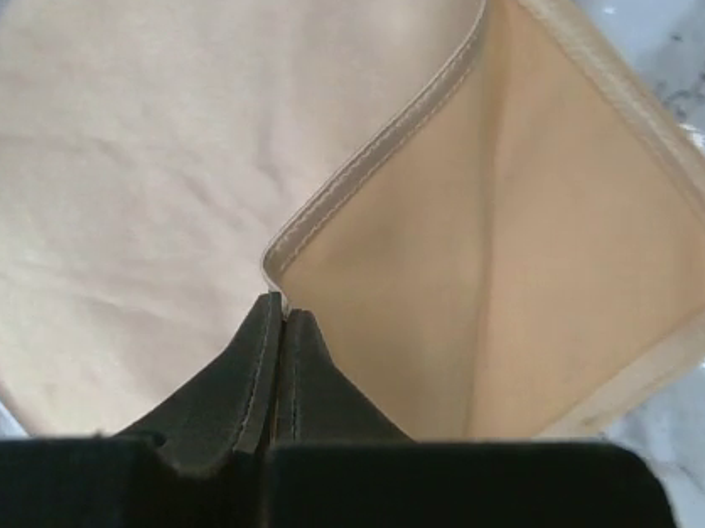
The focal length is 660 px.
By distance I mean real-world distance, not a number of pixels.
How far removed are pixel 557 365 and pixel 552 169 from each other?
0.204ft

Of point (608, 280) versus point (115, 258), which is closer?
point (608, 280)

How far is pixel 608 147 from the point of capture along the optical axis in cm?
19.8

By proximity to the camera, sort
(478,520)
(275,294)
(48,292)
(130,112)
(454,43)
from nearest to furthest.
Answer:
(478,520)
(275,294)
(454,43)
(130,112)
(48,292)

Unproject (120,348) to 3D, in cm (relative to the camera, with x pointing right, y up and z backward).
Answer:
(-8.9, -3.2, -25.0)

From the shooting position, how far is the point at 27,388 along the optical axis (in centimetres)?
26.4

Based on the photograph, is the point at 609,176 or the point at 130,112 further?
the point at 130,112

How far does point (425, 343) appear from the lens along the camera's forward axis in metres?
0.203

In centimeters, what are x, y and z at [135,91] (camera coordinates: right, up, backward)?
(-7.7, 6.1, -22.8)

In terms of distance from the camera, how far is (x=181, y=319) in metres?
0.242

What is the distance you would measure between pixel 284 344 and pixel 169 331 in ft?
0.453

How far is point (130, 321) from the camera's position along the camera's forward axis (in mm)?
247

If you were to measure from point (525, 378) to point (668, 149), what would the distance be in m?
0.082

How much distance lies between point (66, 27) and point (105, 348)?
0.120 meters

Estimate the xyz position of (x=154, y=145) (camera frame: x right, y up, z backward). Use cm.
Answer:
(-7.1, 4.2, -23.0)

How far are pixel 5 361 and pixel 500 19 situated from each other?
8.96 inches

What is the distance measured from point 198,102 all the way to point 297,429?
16.8cm

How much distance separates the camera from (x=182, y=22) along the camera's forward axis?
0.219 metres

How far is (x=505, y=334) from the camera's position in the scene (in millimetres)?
214

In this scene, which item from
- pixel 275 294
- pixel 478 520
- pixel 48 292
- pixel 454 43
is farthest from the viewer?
pixel 48 292

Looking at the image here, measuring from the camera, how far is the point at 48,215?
245mm

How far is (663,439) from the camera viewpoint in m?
0.212

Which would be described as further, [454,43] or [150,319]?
[150,319]
